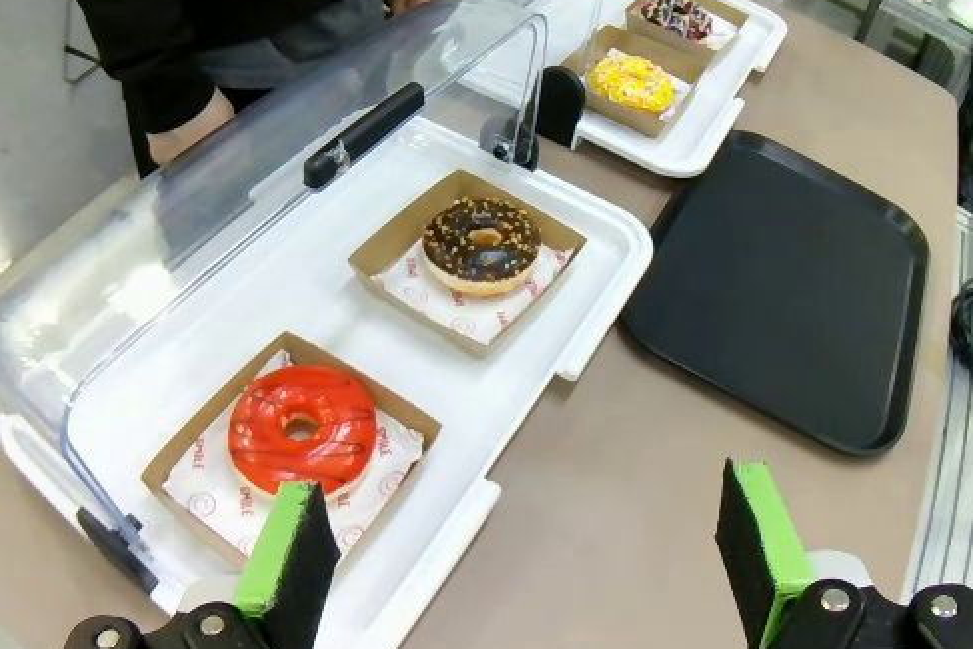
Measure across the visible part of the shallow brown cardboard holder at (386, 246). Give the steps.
Physical size ≈ 13.4 cm
Edge pixels: (398, 213), (542, 304)
Apparent size = √((542 − 398)² + (304 − 213)²) = 170 px
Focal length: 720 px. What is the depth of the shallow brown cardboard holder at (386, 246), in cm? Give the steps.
Depth = focal length × physical size ÷ apparent size = 720 × 13.4 ÷ 170 = 56.8 cm
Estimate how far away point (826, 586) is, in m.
0.090
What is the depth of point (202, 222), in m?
0.329
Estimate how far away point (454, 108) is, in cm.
66.9
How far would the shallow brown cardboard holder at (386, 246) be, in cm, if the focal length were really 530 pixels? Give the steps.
Depth = focal length × physical size ÷ apparent size = 530 × 13.4 ÷ 170 = 41.8 cm
